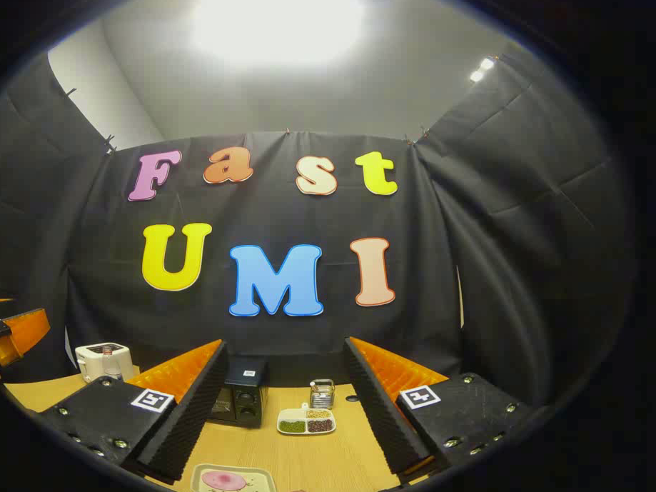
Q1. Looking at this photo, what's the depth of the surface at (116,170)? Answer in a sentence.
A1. The surface at (116,170) lies at roughly 31.3 inches from the camera.

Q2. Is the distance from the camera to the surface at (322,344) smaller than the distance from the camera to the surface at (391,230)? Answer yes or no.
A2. yes

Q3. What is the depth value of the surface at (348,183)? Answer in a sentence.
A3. In this image, the depth of the surface at (348,183) is roughly 38.0 inches.

